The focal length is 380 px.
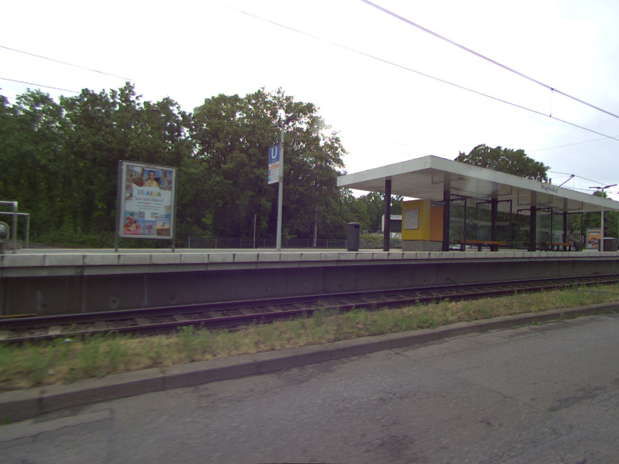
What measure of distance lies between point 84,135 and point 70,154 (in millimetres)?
10111

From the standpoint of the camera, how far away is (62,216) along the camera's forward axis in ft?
124

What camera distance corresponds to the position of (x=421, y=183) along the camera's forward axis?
52.0 feet

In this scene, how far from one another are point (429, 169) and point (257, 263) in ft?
23.5

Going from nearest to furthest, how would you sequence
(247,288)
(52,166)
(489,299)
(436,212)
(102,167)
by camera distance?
(489,299)
(247,288)
(436,212)
(102,167)
(52,166)

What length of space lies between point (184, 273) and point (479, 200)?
15.6 meters

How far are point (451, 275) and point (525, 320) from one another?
707 centimetres

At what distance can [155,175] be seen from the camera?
33.0 feet

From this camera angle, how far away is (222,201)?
33216 millimetres

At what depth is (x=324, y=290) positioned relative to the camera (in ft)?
35.1

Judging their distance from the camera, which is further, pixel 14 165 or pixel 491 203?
pixel 14 165

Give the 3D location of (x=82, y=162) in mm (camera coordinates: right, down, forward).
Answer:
(-20954, -6149, 34667)

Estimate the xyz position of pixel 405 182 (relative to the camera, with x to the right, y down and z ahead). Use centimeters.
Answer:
(393, -195, 1574)

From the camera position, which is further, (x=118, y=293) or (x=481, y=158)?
(x=481, y=158)

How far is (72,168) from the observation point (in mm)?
33763

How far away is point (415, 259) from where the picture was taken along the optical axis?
12070mm

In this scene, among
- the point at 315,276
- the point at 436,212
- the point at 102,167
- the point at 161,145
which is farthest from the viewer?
the point at 102,167

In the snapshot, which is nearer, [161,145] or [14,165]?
[161,145]

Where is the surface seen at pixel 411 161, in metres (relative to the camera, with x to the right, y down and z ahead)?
(3.48, -2.32, 13.20)

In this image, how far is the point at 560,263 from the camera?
719 inches

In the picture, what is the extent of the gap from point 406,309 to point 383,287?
4958mm

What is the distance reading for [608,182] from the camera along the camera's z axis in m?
25.1

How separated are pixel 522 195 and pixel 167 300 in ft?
55.1
